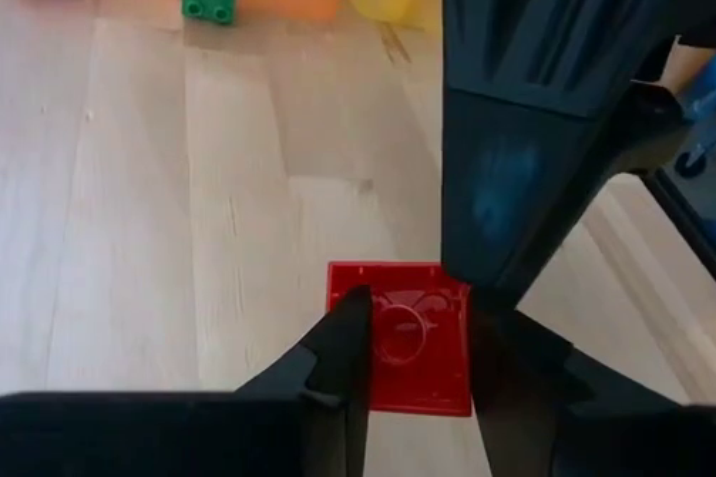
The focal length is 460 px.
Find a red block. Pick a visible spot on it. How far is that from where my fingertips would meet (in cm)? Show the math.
Where the fingertips would meet: pixel (405, 310), depth ≈ 11.0 cm
Red block: pixel (420, 358), depth ≈ 9.7 cm
Ahead = object depth - fingertip depth = 9.7 - 11.0 = -1.3 cm
Right of the fingertips ≈ 0.2 cm
Down from the fingertips ≈ 0.8 cm
Total distance = √(ahead² + right² + down²) = √((-1.3)² + 0.2² + 0.8²) = 1.5 cm
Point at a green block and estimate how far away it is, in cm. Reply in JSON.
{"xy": [198, 6], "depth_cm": 28.1}
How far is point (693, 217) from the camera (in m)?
0.341
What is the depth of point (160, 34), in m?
0.268
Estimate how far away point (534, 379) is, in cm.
6.5
